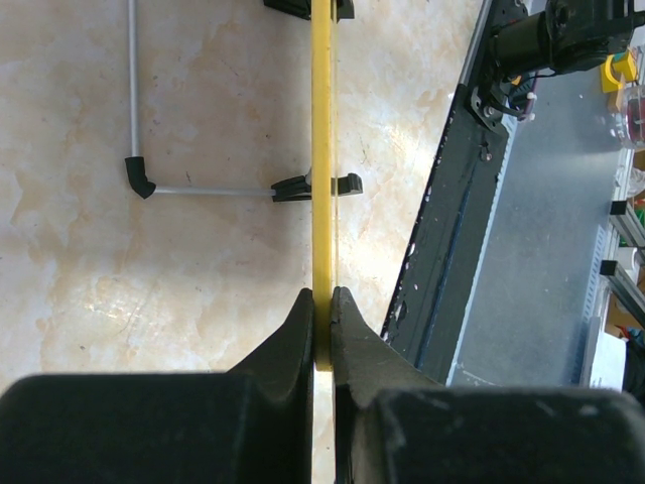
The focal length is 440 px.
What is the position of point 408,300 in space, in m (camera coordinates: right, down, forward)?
(0.088, 0.060, 0.442)

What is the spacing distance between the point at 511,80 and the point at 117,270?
508 millimetres

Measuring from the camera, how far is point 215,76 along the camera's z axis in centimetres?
30.2

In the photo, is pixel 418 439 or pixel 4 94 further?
pixel 4 94

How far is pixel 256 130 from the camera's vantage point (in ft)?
1.065

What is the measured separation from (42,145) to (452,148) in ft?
1.289

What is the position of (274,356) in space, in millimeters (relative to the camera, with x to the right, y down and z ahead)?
(-10, 23, 87)

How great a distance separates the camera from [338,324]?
10.9 cm

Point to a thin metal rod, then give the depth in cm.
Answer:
(133, 91), 26.5 cm

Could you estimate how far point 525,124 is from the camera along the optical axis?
0.602 metres

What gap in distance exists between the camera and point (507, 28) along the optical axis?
1.668 ft

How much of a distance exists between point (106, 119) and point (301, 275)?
178 millimetres

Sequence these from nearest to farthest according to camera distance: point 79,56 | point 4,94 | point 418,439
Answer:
point 418,439, point 4,94, point 79,56

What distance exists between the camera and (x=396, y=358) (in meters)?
0.088

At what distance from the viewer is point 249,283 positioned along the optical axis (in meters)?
0.323

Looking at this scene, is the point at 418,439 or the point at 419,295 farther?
the point at 419,295

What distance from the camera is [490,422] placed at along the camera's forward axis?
32 mm
